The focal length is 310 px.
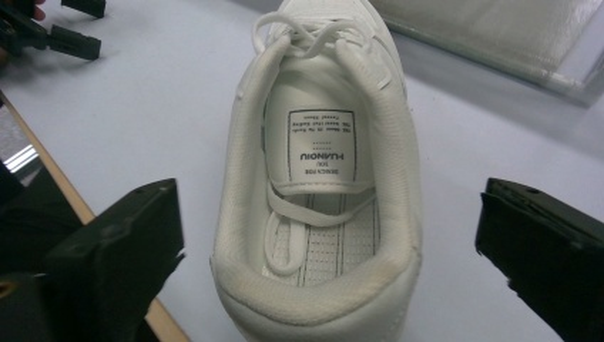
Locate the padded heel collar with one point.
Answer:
[314,301]

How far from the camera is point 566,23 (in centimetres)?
26.2

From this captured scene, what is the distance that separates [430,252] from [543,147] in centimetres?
11.1

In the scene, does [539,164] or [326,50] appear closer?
[326,50]

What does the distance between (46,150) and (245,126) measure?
0.772 ft

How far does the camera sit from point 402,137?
0.121 metres

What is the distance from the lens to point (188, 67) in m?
0.301

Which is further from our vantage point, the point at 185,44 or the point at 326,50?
the point at 185,44

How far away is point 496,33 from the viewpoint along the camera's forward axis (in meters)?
0.264

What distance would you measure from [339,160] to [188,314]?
0.130m

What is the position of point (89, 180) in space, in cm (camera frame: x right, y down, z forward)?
(-17.1, 0.8, 24.7)

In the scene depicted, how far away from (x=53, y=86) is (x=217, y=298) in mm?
289

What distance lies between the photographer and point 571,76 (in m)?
0.232

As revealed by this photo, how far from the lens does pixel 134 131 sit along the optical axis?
0.266m

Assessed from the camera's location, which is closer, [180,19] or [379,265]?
[379,265]

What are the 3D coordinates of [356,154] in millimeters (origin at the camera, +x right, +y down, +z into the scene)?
(27, -8, 154)

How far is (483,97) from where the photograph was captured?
9.26 inches

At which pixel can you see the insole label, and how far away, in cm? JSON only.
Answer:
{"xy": [322, 146], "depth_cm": 15.7}

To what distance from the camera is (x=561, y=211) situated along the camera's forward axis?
0.070 m
